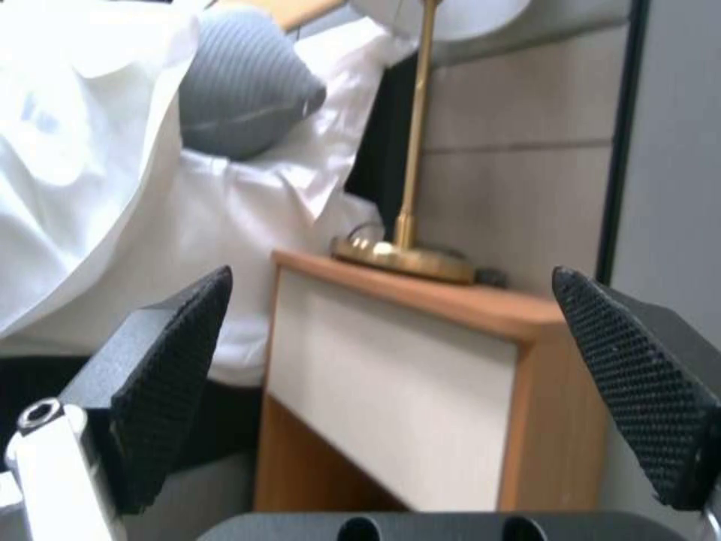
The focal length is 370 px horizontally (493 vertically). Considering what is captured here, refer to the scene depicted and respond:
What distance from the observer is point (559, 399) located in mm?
329

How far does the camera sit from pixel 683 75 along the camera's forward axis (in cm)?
44.1

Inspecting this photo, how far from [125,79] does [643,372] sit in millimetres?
389

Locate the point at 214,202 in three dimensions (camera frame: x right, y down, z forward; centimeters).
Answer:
(-19.6, -7.0, 48.9)

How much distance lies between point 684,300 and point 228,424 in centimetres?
61.7

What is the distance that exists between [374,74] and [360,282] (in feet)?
1.373

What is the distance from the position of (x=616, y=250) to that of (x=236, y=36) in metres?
0.579

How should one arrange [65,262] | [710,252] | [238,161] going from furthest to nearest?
[238,161] → [710,252] → [65,262]

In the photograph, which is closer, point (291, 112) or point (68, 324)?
point (68, 324)

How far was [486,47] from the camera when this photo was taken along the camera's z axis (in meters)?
0.637

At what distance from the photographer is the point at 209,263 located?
1.598ft

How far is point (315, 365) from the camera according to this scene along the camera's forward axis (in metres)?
0.458

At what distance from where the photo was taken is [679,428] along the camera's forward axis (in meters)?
0.074

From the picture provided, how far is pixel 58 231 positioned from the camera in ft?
0.982

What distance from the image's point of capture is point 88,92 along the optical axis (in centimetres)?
30.5

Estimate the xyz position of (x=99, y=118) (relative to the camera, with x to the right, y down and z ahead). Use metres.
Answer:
(-0.224, -0.099, 0.310)

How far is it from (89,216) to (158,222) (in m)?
0.130

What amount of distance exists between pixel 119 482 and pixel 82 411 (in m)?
0.013

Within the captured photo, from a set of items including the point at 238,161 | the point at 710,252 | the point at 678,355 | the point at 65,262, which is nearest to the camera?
the point at 678,355

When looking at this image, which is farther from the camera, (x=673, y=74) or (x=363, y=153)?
(x=363, y=153)

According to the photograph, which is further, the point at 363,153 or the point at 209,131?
the point at 363,153

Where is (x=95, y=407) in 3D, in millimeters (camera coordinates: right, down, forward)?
(-51, 20, 70)

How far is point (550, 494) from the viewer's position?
1.150 feet
